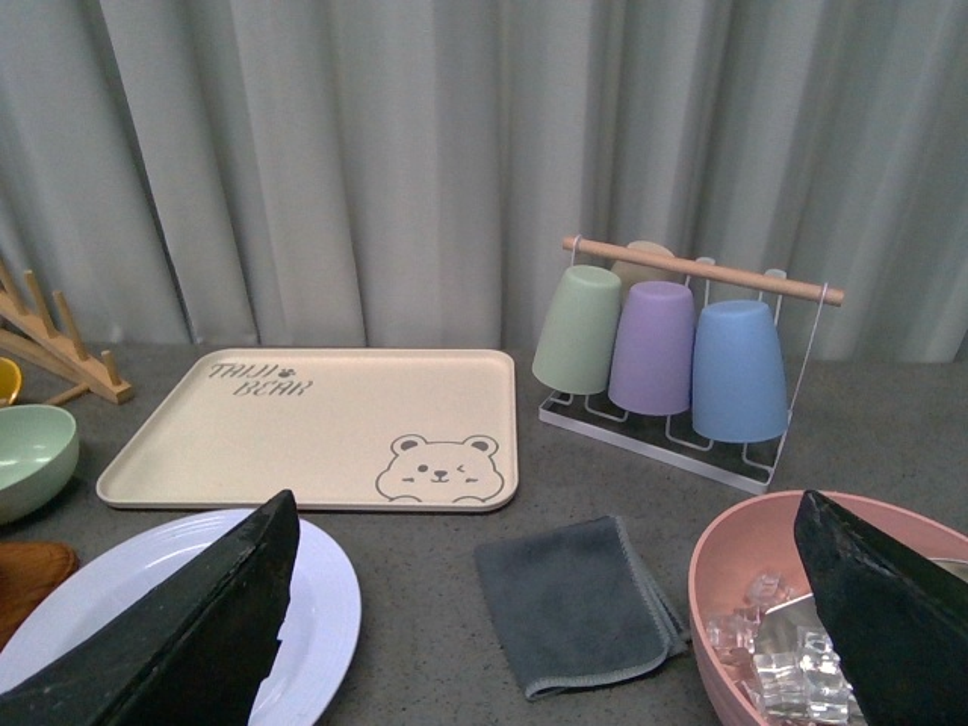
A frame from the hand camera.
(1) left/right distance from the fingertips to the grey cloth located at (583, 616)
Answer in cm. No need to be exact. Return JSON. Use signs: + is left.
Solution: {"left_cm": -6}
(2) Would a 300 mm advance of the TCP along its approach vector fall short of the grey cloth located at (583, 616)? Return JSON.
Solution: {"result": false}
